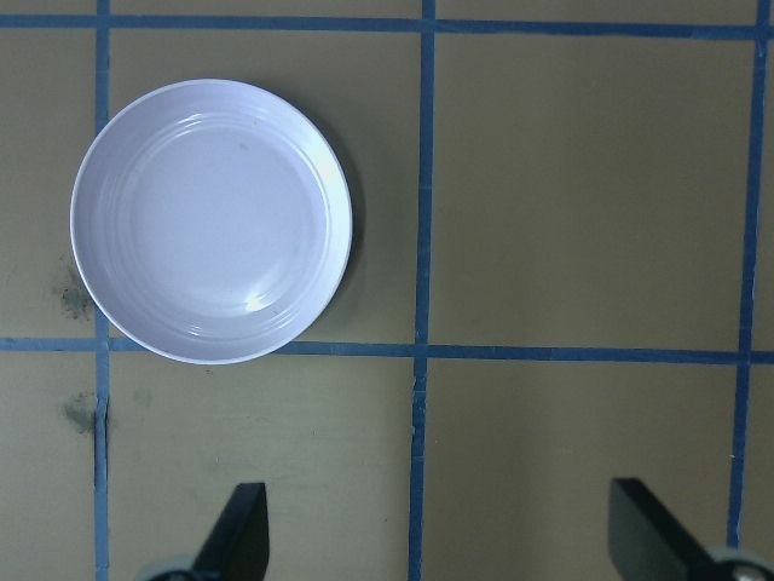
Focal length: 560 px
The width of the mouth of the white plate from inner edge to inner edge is 18.7 cm.
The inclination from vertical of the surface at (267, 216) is 89°.
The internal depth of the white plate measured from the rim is 2.3 cm.
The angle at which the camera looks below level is 87°.
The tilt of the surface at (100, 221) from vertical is 56°.
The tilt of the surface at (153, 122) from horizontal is 40°.
